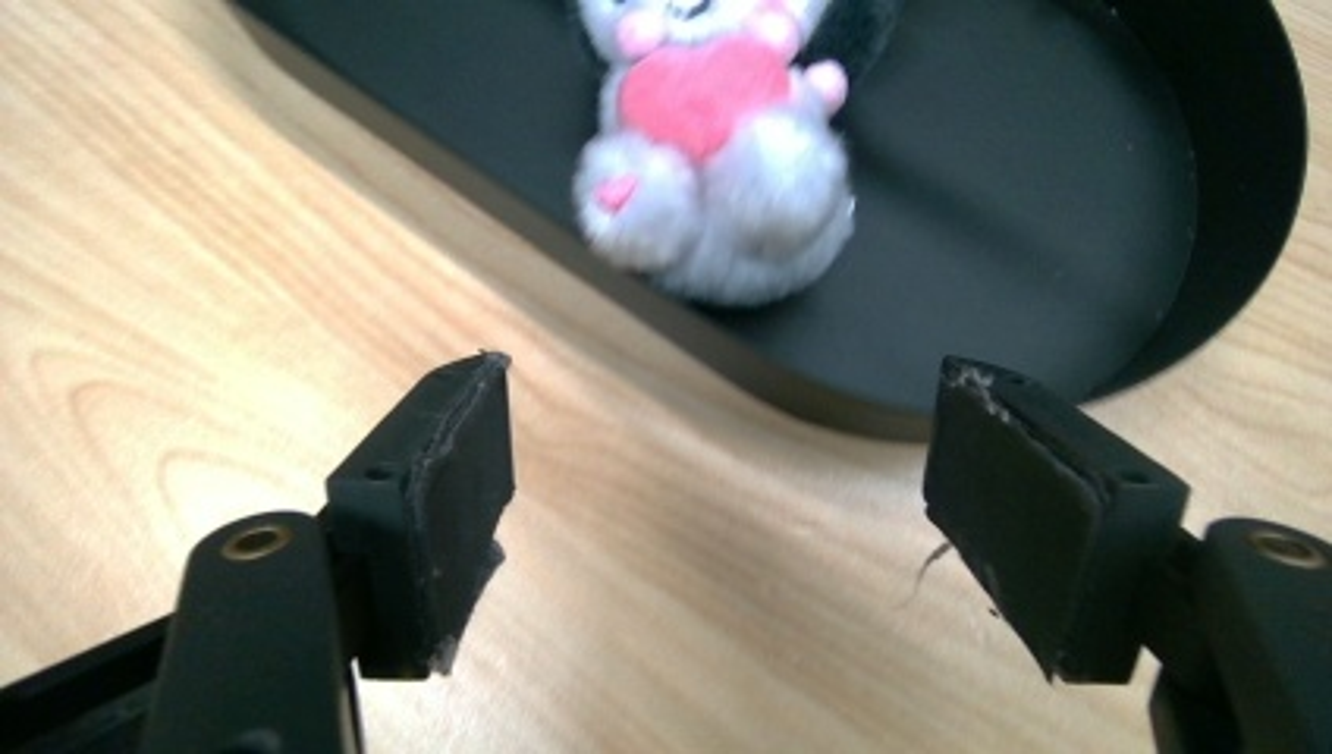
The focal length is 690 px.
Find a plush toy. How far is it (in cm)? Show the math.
Position in the image: (714, 199)
Endpoints: (582, 152), (843, 152)
Apparent span = 843 − 582 = 261 px
Physical span ≈ 5.5 cm
Depth = focal length × physical span ÷ apparent span = 690 × 5.5 ÷ 261 = 14.5 cm
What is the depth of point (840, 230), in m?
0.15
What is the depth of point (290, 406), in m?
0.16
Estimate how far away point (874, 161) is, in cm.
17.8
